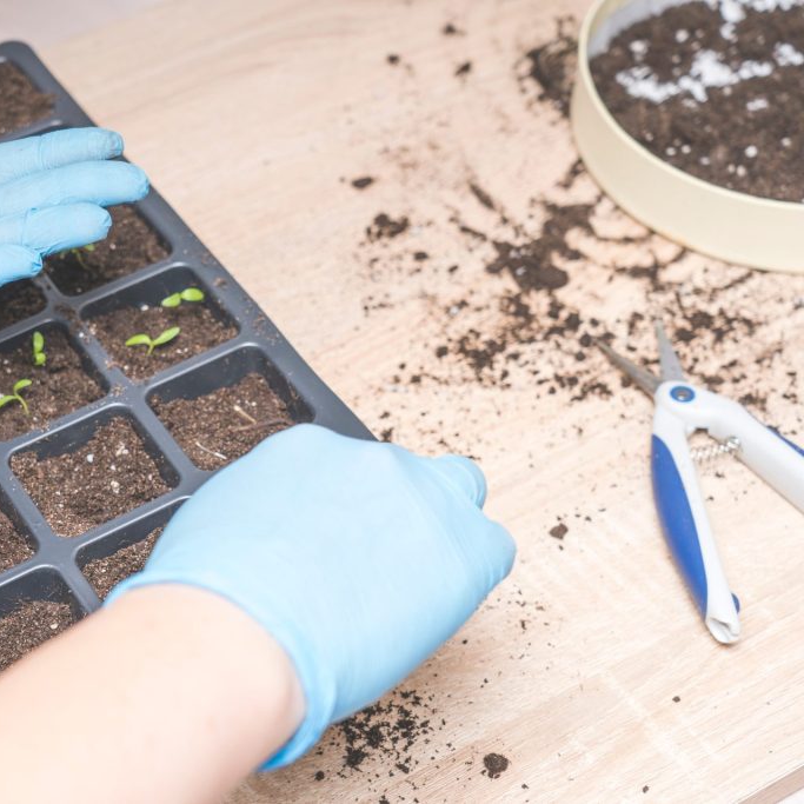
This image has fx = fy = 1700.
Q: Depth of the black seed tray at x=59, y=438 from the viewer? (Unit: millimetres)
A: Approximately 685 millimetres.
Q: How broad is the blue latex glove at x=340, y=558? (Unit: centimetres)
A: Something like 11.0 centimetres.
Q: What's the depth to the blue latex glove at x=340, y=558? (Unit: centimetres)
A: That's 57.6 centimetres.
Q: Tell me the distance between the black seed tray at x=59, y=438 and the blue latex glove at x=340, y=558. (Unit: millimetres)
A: approx 156 millimetres
